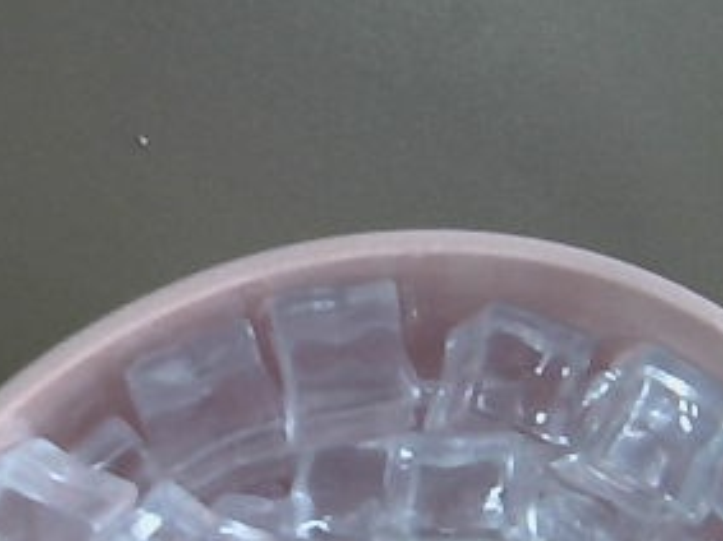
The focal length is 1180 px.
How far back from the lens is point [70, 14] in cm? Maybe 26 cm.
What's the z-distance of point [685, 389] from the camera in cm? About 21 cm from the camera.
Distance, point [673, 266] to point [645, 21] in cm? Roughly 6 cm in a straight line.
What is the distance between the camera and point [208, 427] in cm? That's 21 cm.
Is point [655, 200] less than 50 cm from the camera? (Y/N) Y
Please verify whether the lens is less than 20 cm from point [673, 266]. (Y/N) N
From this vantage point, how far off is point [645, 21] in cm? The depth is 30 cm.
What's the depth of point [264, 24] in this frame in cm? Around 27 cm.
